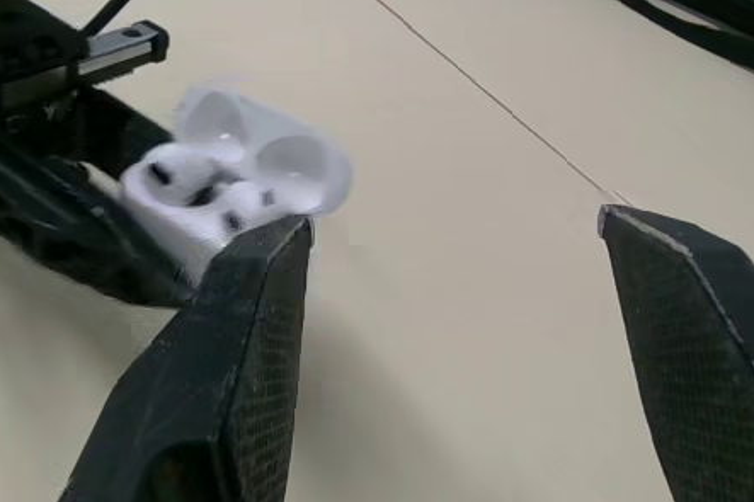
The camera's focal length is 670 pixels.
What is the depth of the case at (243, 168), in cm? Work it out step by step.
Actual size ≈ 4.2 cm
Edge pixels: (162, 246), (294, 121)
Size in the image = √((294 - 162)² + (246 - 121)²) = 182 px
Distance from the camera = focal length · actual size / size in the image = 670 · 4.2 / 182 = 15.5 cm
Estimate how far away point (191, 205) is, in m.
0.157
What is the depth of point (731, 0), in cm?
54.0
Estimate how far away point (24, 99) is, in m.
0.179
